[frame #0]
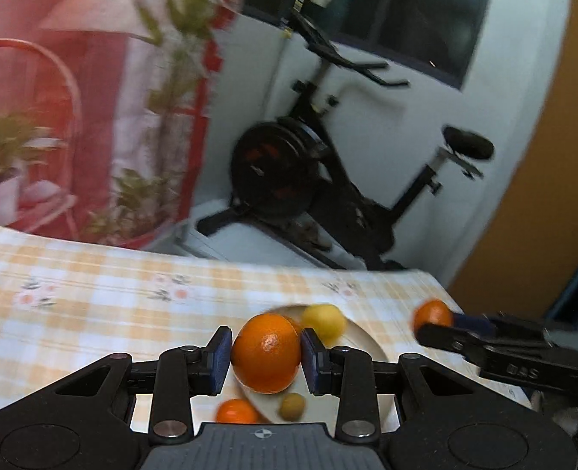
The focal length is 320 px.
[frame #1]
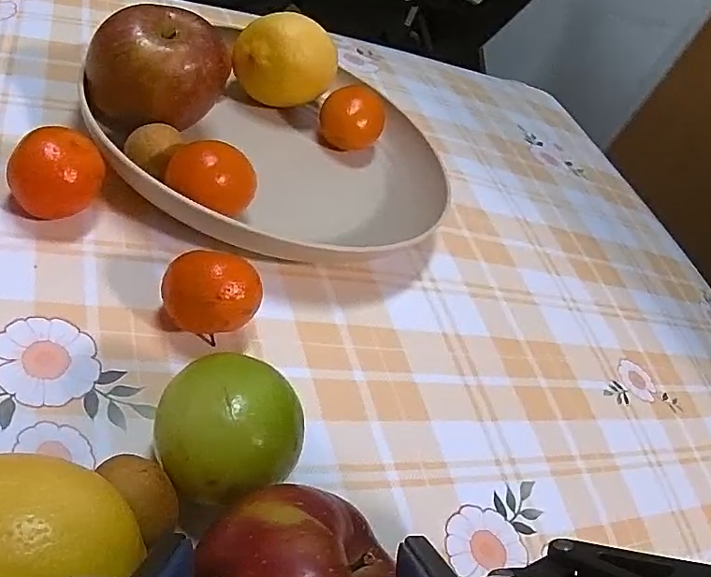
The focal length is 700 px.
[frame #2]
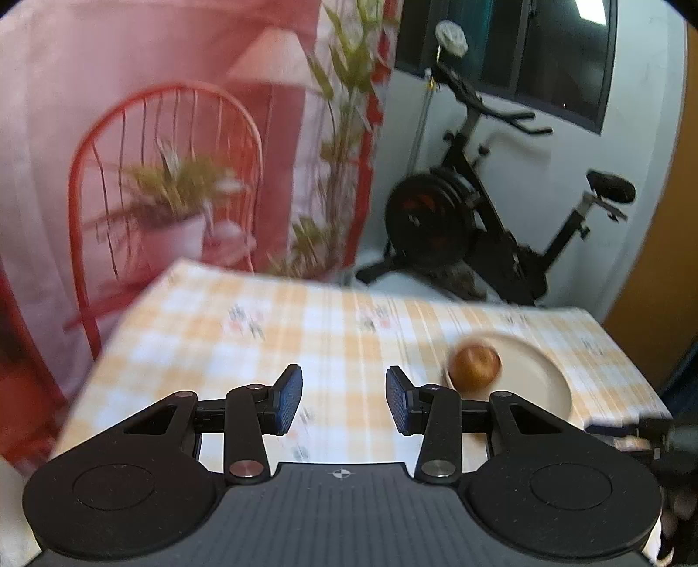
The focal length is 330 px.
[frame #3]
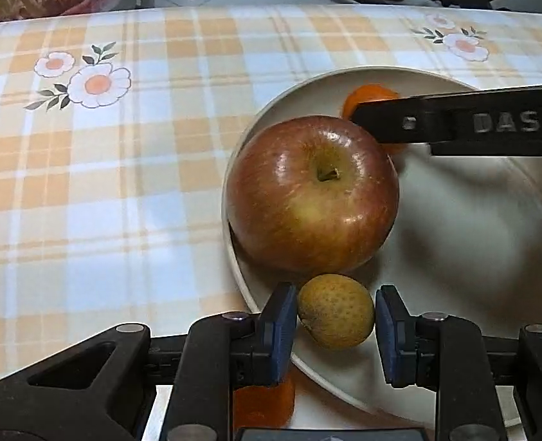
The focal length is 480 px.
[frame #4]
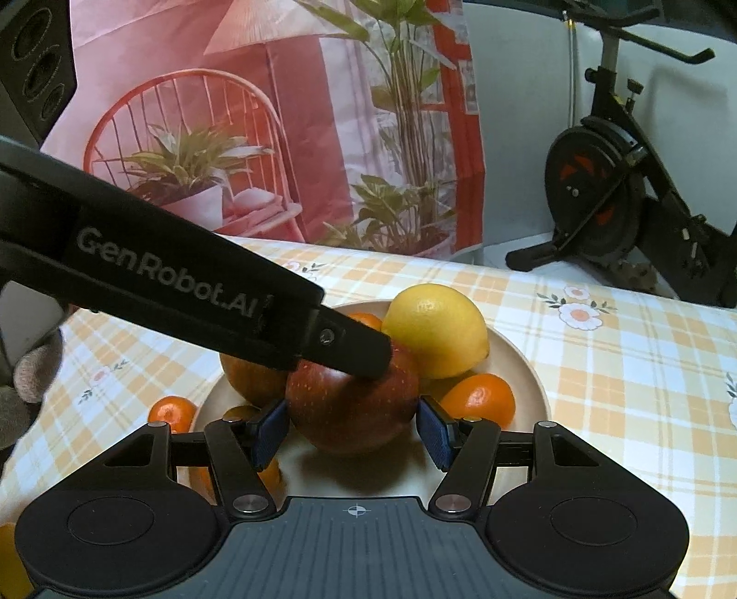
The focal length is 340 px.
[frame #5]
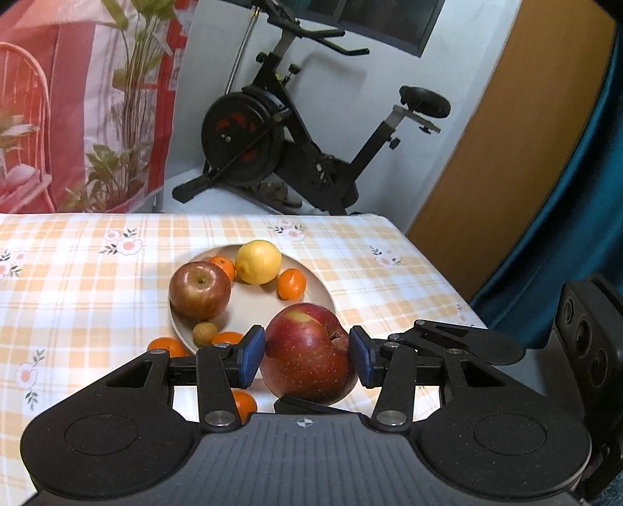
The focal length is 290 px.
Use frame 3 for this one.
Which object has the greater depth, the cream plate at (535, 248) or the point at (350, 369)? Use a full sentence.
Of the cream plate at (535, 248) and the point at (350, 369), the camera is farther from the cream plate at (535, 248).
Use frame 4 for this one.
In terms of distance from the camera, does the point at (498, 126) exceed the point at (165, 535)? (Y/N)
Y
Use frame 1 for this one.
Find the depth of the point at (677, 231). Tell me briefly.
The point at (677, 231) is at a depth of 89.6 cm.
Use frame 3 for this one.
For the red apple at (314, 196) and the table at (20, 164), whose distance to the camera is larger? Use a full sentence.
In terms of distance to the camera, between the red apple at (314, 196) and the table at (20, 164) the larger belongs to the table.
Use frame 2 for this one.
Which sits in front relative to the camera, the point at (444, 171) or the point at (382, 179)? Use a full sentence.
Checking the point at (444, 171) against the point at (382, 179), the one with less depth is the point at (444, 171).
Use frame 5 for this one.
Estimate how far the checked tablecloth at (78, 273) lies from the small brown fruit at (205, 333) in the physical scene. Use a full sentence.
The direct distance between the small brown fruit at (205, 333) and the checked tablecloth at (78, 273) works out to 20.0 cm.
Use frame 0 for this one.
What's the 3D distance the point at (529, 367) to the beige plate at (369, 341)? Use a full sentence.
The direct distance between the point at (529, 367) and the beige plate at (369, 341) works out to 27.4 cm.
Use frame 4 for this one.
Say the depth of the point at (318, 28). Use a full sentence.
The distance between the lens and the point at (318, 28) is 48.7 cm.
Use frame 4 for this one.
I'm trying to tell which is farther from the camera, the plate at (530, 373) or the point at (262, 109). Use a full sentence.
Between the plate at (530, 373) and the point at (262, 109), the object deeper in the scene is the point at (262, 109).
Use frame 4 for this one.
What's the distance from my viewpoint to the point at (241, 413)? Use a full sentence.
Measured from the camera, the point at (241, 413) is 18.9 cm away.
